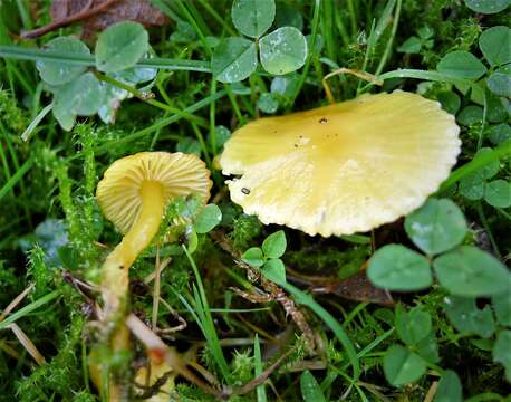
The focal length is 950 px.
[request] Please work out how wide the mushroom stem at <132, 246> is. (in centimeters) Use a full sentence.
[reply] The mushroom stem at <132, 246> measures 0.5cm across.
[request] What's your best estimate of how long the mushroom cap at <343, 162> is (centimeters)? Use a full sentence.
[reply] The longest measurement of the mushroom cap at <343, 162> is around 4.6cm.
